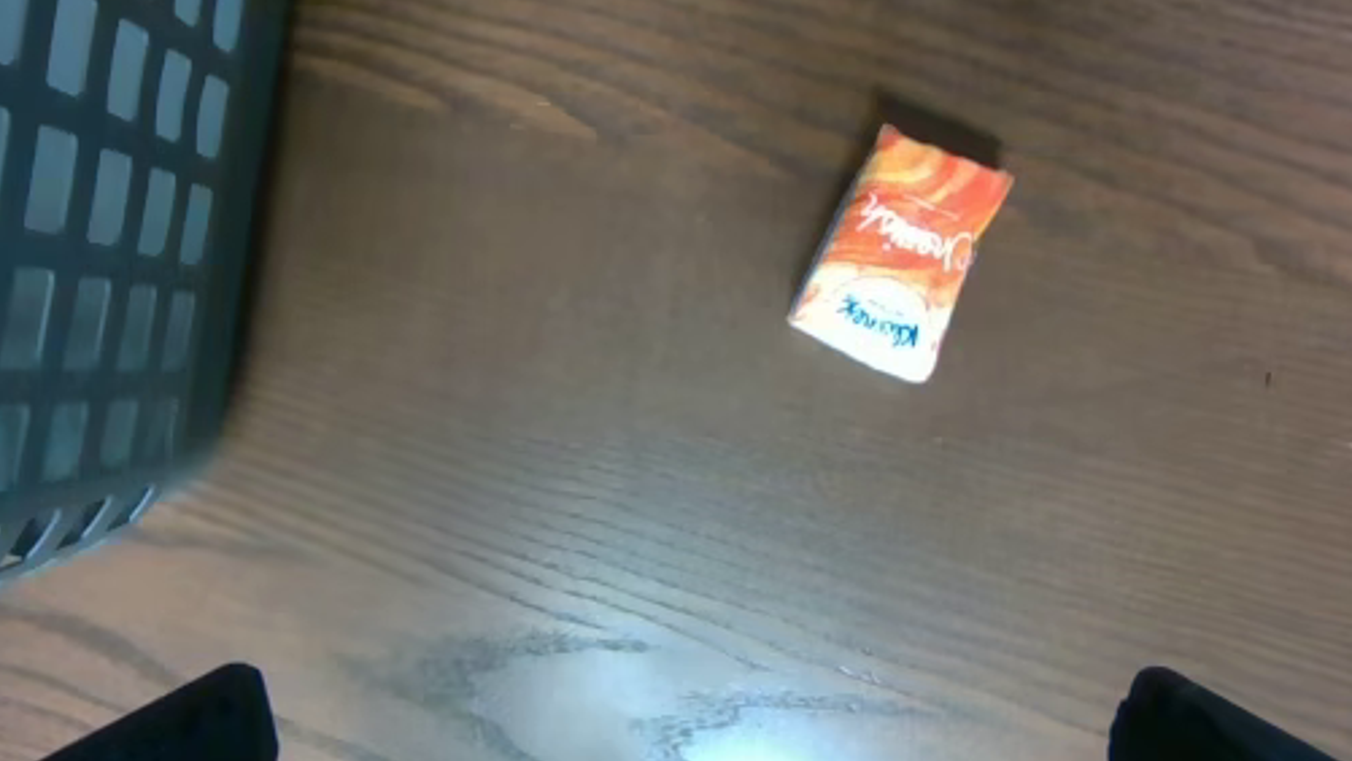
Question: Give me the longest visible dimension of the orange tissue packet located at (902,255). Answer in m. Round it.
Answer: I'd say 0.07 m.

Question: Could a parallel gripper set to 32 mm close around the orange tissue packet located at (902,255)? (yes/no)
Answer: No.

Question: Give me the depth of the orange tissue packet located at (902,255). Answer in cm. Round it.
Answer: The depth is 29 cm.

